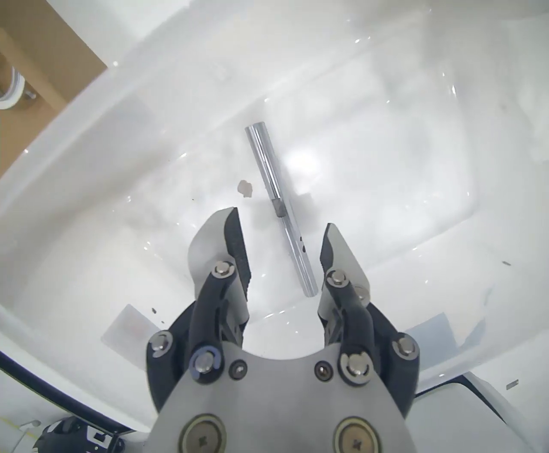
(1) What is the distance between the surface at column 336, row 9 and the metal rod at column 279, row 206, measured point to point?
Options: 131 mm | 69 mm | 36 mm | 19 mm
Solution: 131 mm
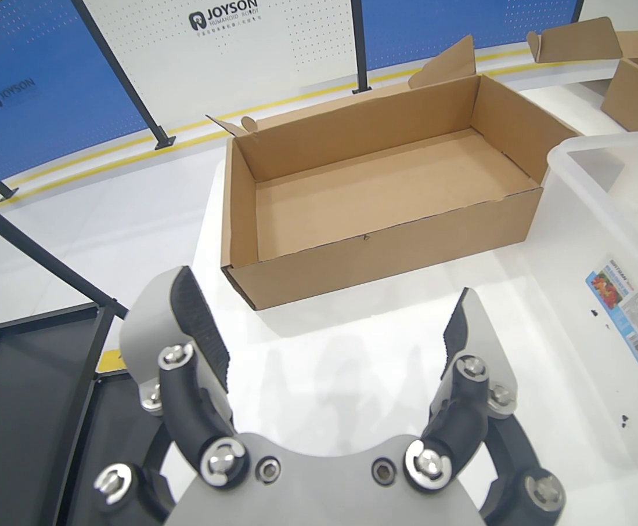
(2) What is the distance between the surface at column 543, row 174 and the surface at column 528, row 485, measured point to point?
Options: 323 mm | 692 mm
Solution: 323 mm
